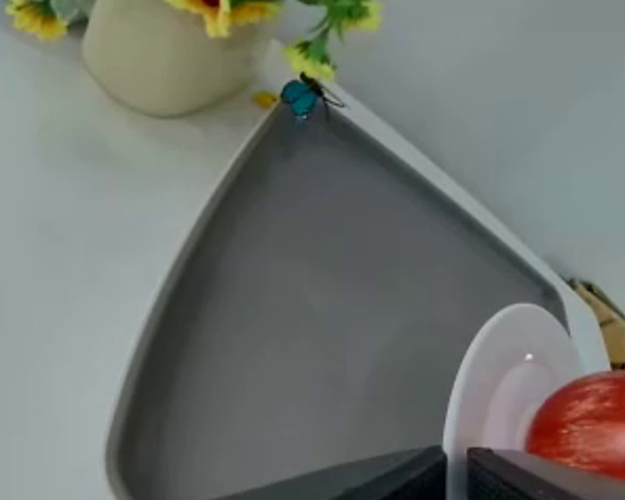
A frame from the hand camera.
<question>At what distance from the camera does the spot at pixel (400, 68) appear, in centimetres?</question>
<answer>about 39.5cm</answer>
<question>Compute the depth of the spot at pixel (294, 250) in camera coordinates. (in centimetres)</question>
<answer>about 19.3cm</answer>
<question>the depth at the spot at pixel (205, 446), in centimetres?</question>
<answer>about 12.6cm</answer>
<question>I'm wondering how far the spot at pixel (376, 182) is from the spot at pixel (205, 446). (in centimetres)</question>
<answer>about 21.1cm</answer>
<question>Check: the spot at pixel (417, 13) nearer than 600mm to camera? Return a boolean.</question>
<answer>true</answer>
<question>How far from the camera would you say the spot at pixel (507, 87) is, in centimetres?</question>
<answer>about 36.5cm</answer>
